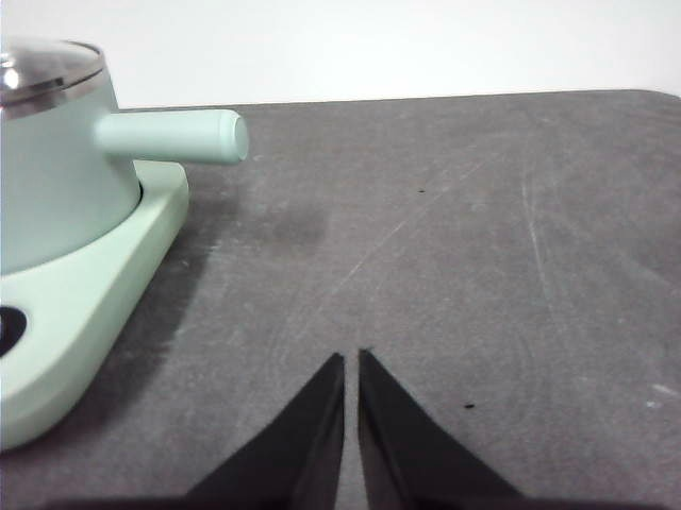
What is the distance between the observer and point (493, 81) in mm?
679

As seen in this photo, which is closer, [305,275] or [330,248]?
[305,275]

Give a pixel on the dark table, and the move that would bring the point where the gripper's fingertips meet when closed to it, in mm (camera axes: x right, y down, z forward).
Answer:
(479, 235), offset (103, -44, 262)

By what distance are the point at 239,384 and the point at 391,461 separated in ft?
0.677

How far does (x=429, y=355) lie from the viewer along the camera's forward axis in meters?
0.280

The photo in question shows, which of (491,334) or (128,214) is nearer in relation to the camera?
(491,334)

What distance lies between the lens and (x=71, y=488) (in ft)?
0.723

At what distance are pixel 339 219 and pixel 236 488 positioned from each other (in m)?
0.352

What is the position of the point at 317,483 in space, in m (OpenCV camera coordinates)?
(-0.005, 0.039, 0.081)

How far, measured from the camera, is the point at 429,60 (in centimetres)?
66.5

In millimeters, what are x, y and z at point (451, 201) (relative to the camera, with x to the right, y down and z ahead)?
(93, -47, 435)

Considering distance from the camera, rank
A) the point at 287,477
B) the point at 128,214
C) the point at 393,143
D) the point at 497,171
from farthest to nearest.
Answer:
the point at 393,143
the point at 497,171
the point at 128,214
the point at 287,477

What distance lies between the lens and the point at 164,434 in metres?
0.243

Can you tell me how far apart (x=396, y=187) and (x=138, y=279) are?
0.256 metres

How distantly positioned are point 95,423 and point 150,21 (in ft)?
1.861

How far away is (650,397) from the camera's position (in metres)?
0.250

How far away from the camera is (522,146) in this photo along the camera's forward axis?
534 mm

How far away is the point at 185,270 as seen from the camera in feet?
1.177
